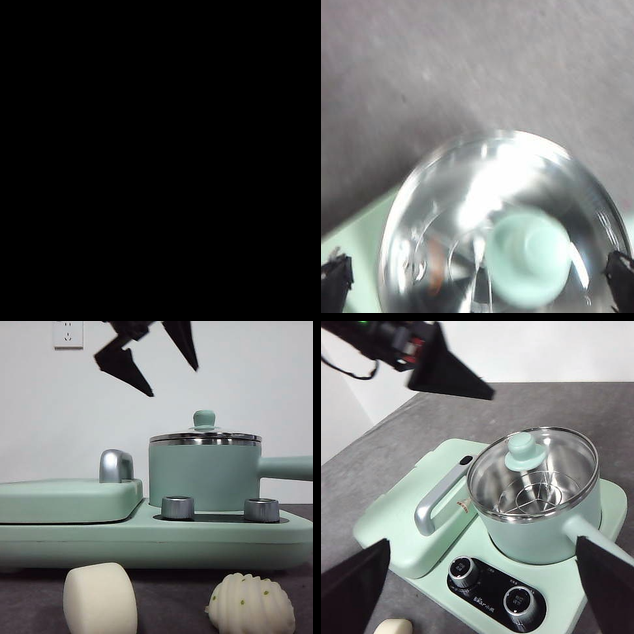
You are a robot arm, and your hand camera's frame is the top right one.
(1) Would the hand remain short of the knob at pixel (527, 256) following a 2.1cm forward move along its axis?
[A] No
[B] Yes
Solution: B
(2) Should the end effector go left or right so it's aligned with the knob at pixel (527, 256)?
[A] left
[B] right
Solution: B
